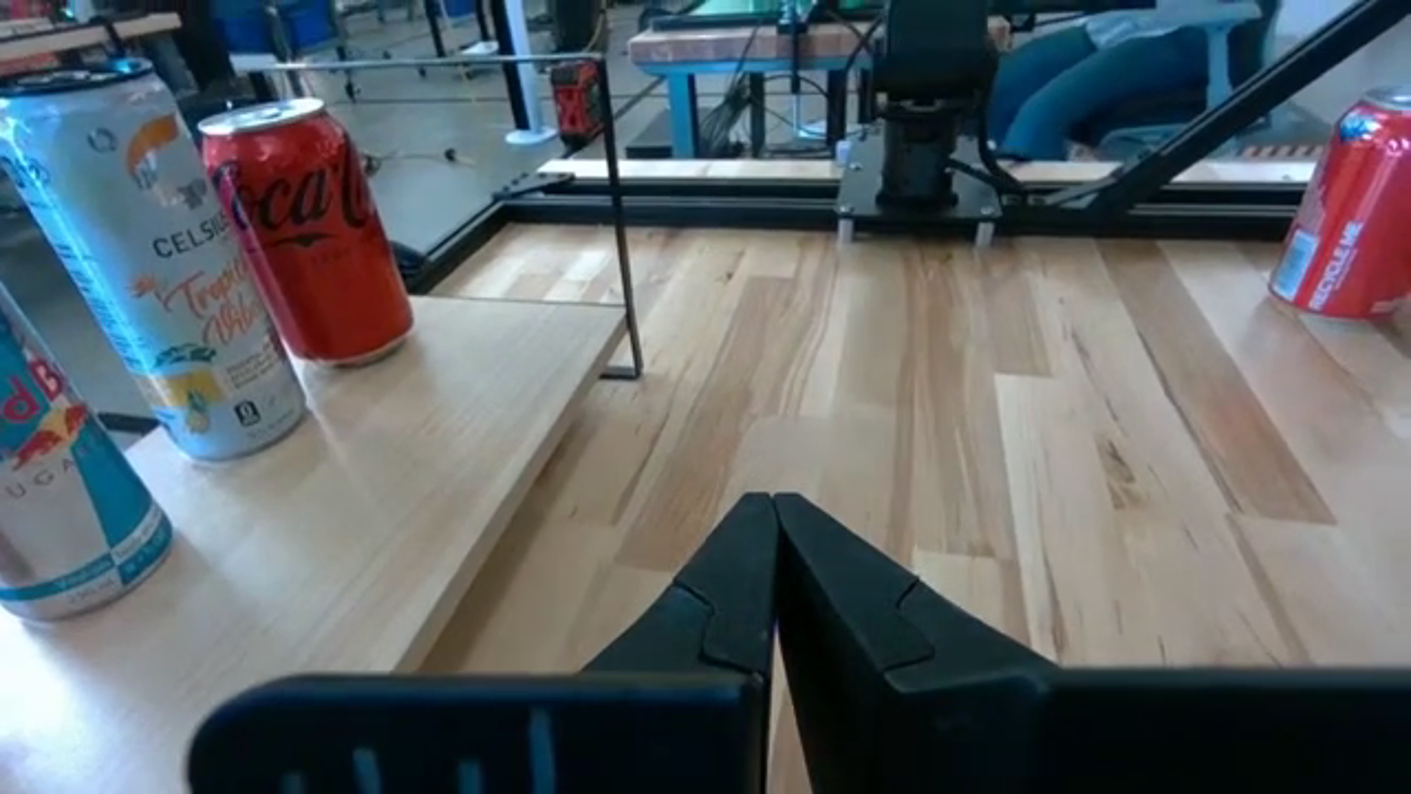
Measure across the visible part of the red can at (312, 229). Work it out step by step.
Physical size ≈ 12.6 cm
Opposite edges: (258, 106), (371, 360)
Size in the image = sqrt((371 - 258)^2 + (360 - 106)^2) = 278 px
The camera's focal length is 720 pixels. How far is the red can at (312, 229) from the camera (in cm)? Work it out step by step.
Distance = focal length * physical size / size in the image = 720 * 12.6 / 278 = 32.6 cm
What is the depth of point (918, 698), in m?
0.052
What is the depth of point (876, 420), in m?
0.382
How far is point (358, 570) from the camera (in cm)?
25.9
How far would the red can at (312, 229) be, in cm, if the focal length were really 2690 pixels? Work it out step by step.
Distance = focal length * physical size / size in the image = 2690 * 12.6 / 278 = 121.9 cm
